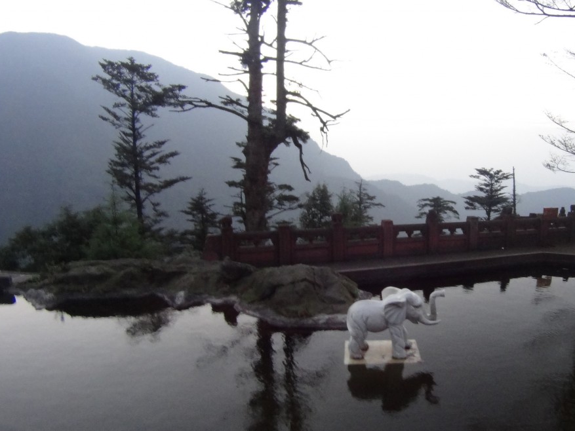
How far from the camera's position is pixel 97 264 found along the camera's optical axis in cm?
1082

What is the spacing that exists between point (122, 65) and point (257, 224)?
1614 cm

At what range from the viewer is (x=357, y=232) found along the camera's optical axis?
1213cm

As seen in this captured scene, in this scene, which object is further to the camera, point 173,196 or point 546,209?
point 173,196

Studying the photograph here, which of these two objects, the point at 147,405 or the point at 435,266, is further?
the point at 435,266

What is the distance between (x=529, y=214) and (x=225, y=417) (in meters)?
14.9

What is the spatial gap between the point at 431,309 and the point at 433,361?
0.82 meters

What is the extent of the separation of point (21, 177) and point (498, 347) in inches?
3073

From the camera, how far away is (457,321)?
7973mm

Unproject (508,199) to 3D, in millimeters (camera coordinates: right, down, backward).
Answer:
(17129, -1245, -33116)

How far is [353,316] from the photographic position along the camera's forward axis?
6.23 metres

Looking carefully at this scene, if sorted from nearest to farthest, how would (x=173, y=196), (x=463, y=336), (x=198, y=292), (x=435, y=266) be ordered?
(x=463, y=336), (x=198, y=292), (x=435, y=266), (x=173, y=196)

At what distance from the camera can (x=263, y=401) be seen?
17.8ft

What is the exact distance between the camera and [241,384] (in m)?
5.90

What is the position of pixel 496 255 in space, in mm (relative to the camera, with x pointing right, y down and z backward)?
(6118, 1160, -12505)

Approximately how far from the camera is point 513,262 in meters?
12.5

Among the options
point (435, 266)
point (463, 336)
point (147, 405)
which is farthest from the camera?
point (435, 266)

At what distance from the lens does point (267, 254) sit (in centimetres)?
1139

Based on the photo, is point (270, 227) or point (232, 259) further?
point (270, 227)

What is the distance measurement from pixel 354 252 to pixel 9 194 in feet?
232

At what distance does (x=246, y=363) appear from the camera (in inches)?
257

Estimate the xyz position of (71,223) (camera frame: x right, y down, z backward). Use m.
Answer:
(-6.86, 0.24, -13.97)

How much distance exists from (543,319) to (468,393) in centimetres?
370
